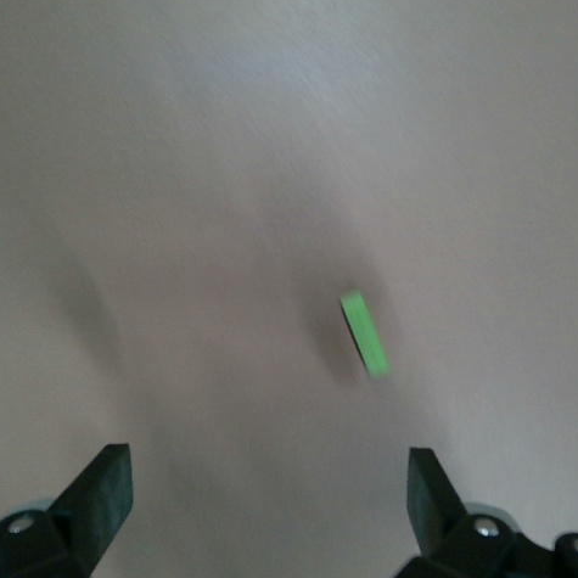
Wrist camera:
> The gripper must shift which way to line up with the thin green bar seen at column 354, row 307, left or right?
Right for the thin green bar seen at column 354, row 307.
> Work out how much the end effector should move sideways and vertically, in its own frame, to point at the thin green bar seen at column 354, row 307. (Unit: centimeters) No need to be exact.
Move the gripper 3cm right and 5cm up.
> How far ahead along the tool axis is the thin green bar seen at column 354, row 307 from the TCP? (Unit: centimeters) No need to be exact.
Close to 2cm.
